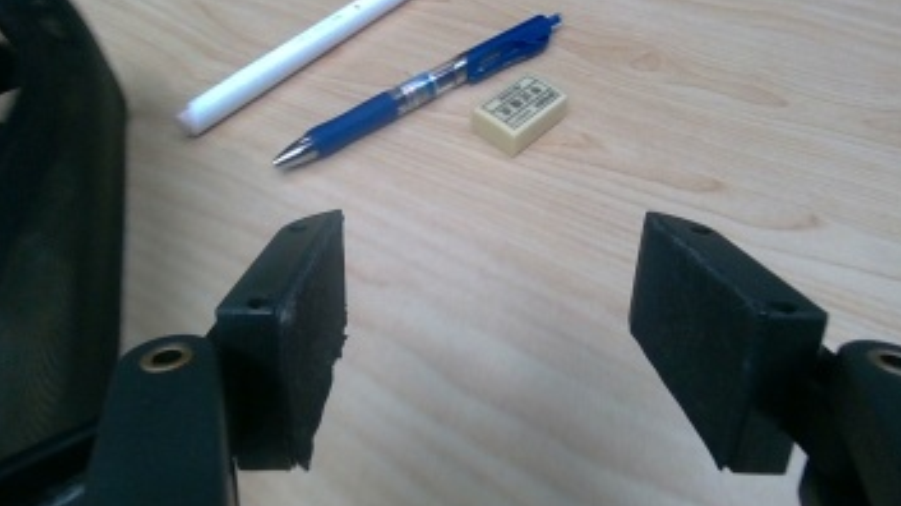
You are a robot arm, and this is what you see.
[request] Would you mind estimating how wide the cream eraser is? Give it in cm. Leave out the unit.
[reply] 2.4
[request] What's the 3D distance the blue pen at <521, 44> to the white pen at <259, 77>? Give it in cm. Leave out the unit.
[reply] 11.7
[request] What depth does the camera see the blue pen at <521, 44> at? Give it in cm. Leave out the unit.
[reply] 24.9
